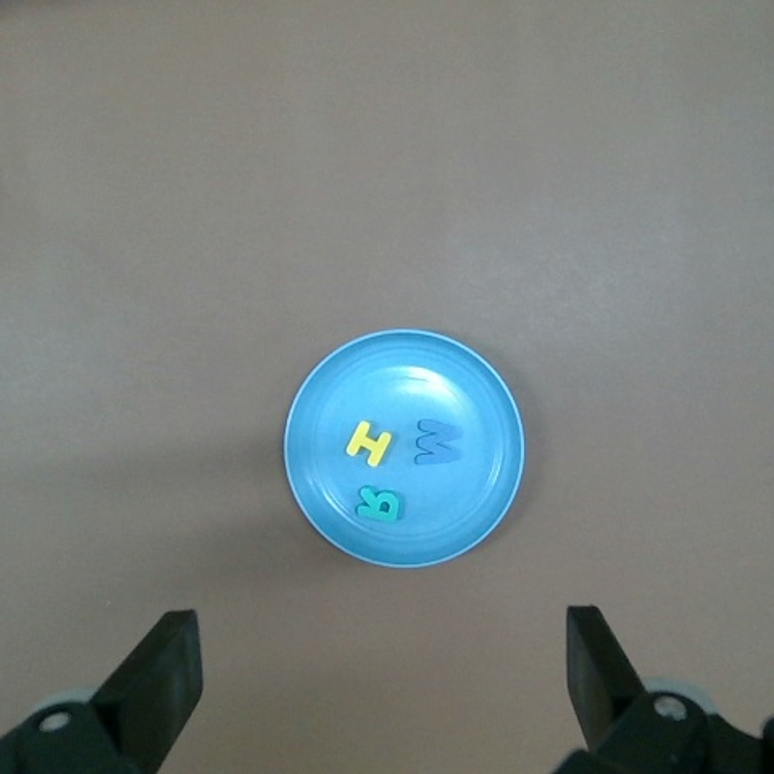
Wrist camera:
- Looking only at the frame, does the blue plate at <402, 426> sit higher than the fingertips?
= yes
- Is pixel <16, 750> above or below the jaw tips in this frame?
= below
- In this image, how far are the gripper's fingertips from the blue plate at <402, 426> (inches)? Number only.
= 14.4
